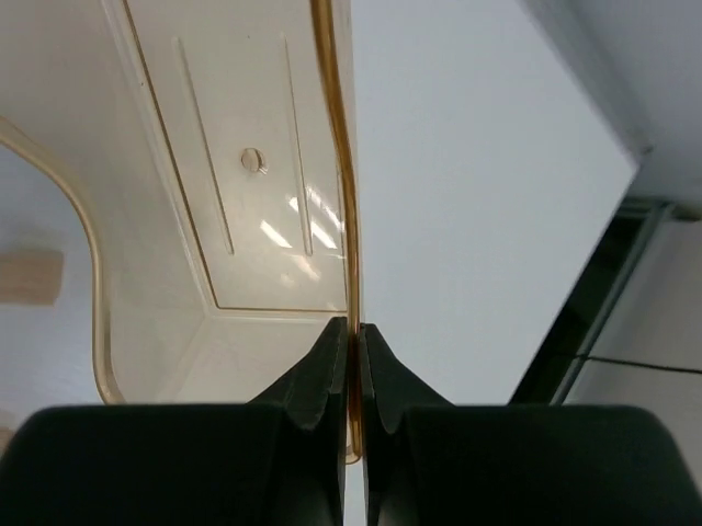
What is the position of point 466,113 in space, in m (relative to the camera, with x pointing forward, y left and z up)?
(0.414, -0.104, 0.149)

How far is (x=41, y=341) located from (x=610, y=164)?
1.980 feet

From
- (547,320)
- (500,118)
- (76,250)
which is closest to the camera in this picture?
(76,250)

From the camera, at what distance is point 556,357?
0.729m

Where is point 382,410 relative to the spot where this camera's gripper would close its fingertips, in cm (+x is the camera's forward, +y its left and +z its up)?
(-7.6, -0.7, -0.2)

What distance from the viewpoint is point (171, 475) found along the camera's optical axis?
30 mm

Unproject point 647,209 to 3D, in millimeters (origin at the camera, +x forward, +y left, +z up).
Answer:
(729, -493, 100)

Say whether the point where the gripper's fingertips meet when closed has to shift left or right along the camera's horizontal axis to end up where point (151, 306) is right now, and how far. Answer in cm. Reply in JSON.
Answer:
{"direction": "left", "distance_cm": 15.4}

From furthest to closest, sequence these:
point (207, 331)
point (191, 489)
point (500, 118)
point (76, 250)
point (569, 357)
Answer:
1. point (569, 357)
2. point (500, 118)
3. point (207, 331)
4. point (76, 250)
5. point (191, 489)

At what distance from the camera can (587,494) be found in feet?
0.097

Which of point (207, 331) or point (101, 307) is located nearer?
point (101, 307)

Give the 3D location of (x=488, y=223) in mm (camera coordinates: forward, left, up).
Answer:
(457, -137, 48)

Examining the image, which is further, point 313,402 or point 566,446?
point 313,402

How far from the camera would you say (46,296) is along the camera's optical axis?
0.293 meters

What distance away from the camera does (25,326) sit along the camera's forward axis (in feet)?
0.956

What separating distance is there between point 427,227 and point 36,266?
316 mm

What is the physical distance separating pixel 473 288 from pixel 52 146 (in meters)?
0.388

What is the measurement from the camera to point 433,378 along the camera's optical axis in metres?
0.470

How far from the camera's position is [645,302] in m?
0.680

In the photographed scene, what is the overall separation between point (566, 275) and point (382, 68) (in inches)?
13.41

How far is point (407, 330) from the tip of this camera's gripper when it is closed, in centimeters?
29.8

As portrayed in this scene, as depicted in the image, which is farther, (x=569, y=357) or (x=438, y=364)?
(x=569, y=357)

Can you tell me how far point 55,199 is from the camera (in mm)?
283

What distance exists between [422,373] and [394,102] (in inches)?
10.77

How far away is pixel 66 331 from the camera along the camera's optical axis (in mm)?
303

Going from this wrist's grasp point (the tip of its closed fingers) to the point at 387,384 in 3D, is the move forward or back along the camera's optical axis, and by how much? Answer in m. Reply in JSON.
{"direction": "back", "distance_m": 0.061}

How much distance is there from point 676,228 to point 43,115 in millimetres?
832
